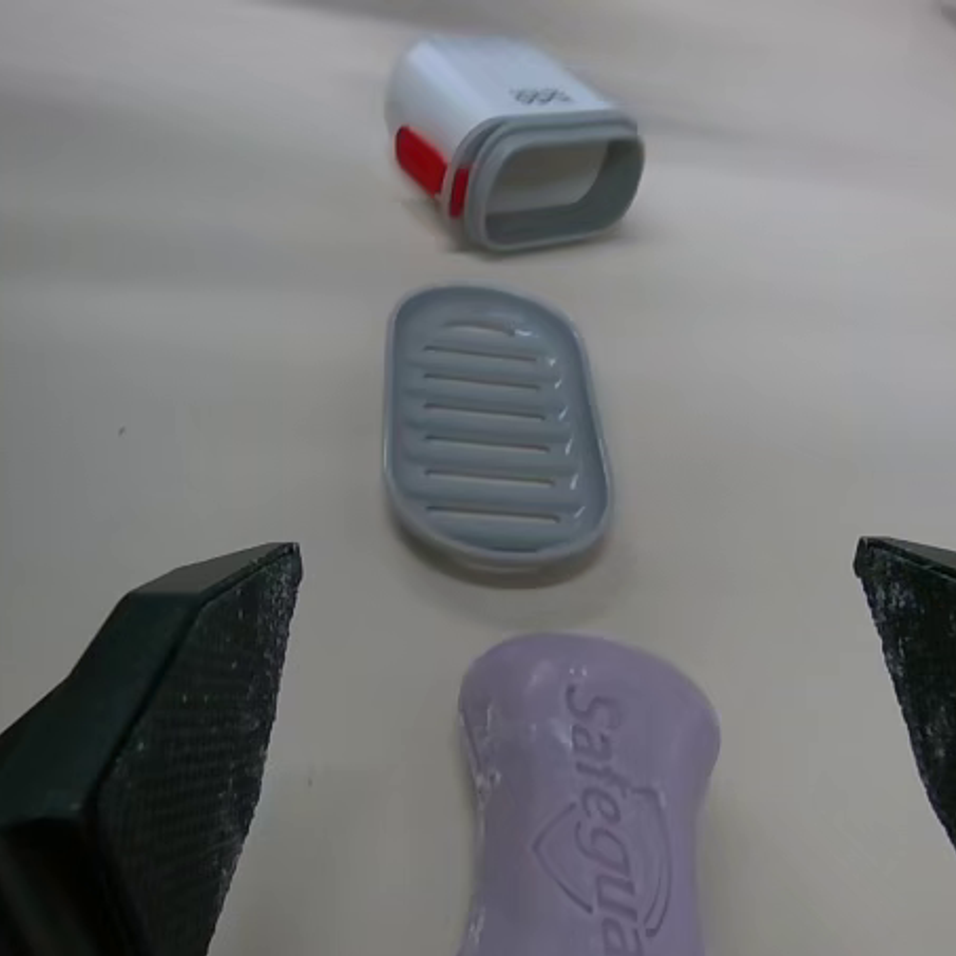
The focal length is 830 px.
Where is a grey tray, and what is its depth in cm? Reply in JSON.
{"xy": [494, 448], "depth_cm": 22.3}
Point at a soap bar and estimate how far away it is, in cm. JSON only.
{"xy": [589, 737], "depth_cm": 14.7}
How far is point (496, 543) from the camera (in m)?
0.200
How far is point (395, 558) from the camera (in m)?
0.202
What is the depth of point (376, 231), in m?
0.298
